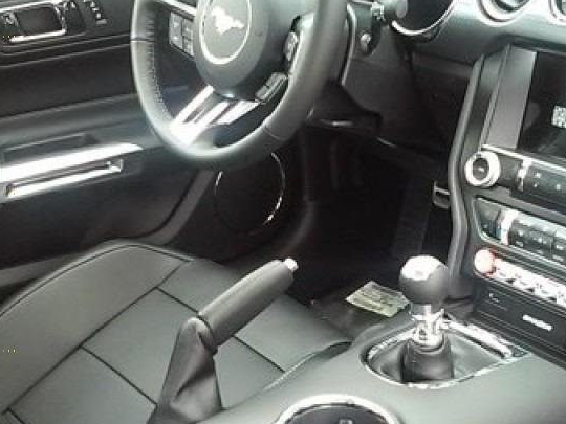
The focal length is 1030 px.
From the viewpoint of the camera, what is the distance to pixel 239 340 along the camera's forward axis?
1.55 m

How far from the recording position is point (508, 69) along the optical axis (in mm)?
1424

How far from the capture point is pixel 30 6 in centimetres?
185

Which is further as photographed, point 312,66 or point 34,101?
point 34,101

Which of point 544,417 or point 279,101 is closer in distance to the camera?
point 544,417

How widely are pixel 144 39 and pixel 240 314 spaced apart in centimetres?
60

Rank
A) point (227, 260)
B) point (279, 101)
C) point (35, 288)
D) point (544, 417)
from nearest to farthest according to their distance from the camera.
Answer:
point (544, 417), point (279, 101), point (35, 288), point (227, 260)

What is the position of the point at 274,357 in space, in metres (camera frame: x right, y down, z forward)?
(-0.01, 0.21, 1.50)

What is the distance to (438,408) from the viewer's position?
3.83ft

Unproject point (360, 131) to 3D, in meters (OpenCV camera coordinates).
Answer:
(0.13, -0.13, 1.71)

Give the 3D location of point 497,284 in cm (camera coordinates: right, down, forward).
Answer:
(29, 10, 139)

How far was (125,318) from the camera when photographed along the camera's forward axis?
5.45ft

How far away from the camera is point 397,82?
1610 mm

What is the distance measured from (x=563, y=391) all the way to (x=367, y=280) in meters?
0.91

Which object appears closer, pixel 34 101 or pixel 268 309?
pixel 268 309

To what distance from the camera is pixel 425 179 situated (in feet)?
6.68

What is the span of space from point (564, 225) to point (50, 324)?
0.84m

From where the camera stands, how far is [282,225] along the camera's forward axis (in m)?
2.14

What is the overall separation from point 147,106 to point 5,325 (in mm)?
431

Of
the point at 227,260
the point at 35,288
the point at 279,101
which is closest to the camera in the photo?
the point at 279,101

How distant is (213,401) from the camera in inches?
47.2

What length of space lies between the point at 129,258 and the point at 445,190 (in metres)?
0.60

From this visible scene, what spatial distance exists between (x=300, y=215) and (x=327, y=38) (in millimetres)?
838
